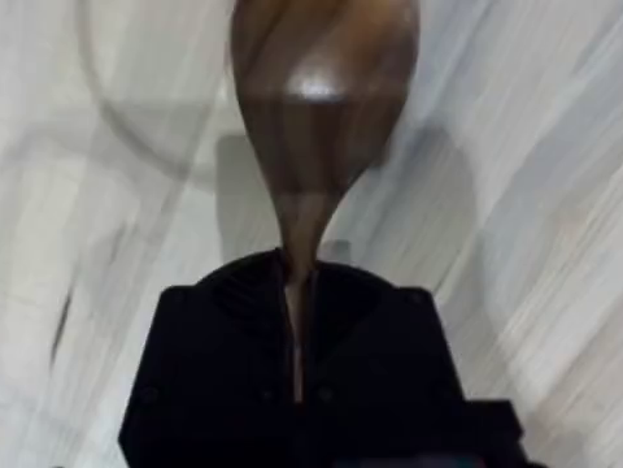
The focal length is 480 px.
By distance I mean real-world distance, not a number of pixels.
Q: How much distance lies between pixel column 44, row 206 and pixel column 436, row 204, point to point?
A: approximately 19.5 cm
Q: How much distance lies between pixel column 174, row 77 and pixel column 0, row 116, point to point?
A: approximately 8.4 cm
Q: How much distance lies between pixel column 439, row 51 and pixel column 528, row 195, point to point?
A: approximately 8.4 cm
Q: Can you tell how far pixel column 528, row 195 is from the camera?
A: approximately 24.0 cm
